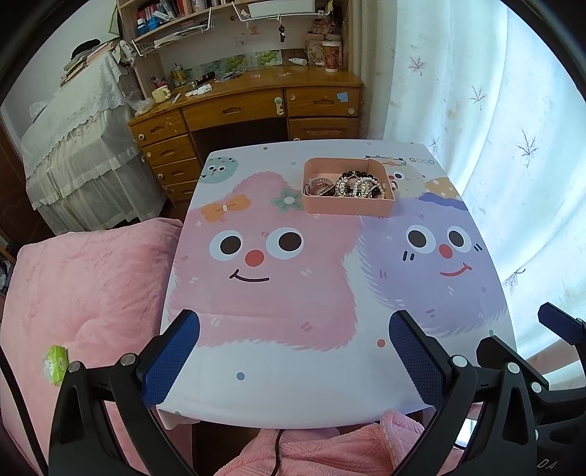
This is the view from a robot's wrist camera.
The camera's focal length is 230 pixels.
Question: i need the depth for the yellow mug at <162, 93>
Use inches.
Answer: Depth: 32.8 in.

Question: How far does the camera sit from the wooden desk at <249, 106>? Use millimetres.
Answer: Roughly 860 mm.

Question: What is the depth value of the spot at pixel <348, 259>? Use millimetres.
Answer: It's about 379 mm away.

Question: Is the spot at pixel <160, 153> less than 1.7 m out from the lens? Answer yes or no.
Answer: yes

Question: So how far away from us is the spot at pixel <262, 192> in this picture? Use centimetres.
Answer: Close to 48.9 cm.

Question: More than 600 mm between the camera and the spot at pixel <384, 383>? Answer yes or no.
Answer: no

